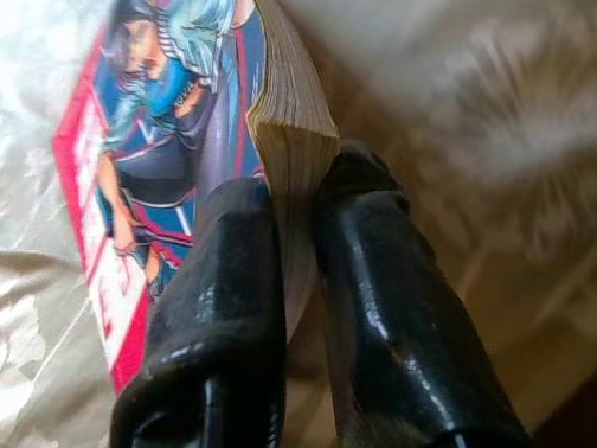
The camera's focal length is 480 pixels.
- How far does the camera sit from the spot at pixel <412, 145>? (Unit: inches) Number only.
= 6.3
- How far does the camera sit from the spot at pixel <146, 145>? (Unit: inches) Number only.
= 7.6
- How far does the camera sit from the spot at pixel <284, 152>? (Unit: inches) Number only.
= 3.1
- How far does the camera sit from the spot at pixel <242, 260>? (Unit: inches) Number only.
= 2.5
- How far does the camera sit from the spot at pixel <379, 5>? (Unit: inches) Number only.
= 7.0
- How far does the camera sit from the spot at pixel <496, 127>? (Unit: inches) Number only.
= 6.0
